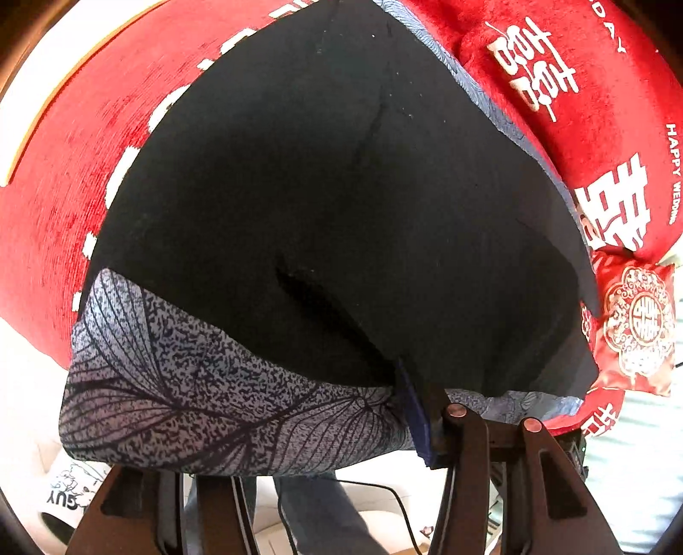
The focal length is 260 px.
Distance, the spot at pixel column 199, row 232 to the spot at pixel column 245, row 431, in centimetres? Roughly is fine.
6 centimetres
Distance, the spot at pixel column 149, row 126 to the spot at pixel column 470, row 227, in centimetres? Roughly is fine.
18 centimetres
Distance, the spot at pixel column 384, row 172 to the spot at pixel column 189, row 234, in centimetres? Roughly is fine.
9 centimetres
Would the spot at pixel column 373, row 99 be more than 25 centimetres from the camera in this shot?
No
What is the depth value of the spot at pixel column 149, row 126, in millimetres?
67 millimetres
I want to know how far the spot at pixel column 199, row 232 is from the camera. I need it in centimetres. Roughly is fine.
7 centimetres
